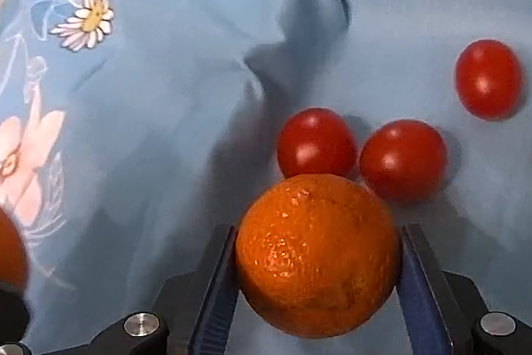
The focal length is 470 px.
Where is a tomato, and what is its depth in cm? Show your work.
Location: (402, 163)
Edge pixels: (362, 149), (444, 170)
Apparent span = √((444 - 362)² + (170 - 149)²) = 85 px
Actual span ≈ 2.8 cm
Depth = focal length · actual span / apparent span = 470 · 2.8 / 85 = 15.5 cm
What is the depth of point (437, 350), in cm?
7.5
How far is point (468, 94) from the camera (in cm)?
15.9
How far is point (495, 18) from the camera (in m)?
0.177
